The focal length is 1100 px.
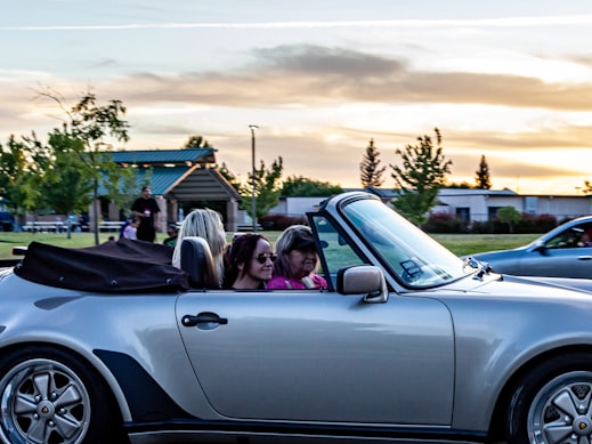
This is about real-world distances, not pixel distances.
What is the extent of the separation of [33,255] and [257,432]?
1526 millimetres

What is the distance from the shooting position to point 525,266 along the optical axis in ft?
53.9

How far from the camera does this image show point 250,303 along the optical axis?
213 inches

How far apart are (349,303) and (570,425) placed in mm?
1175

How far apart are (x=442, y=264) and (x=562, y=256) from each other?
1096 cm

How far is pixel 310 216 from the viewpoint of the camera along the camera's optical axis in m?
5.52

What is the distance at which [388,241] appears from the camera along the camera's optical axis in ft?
18.1

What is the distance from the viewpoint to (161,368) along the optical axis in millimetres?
5381

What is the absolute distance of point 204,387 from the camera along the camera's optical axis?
5341 mm

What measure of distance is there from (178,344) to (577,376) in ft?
6.26

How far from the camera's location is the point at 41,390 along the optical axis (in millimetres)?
5520

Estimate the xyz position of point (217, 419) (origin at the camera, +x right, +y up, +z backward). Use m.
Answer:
(-0.38, -0.96, -5.35)

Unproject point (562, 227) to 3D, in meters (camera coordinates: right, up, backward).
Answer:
(3.97, -0.08, -16.20)

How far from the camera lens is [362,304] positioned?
5232 mm

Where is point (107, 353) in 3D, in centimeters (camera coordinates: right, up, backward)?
(-92, -64, -541)

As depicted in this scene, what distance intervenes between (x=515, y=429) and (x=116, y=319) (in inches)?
79.2

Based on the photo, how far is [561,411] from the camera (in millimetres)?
4980

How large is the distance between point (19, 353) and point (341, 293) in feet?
5.40
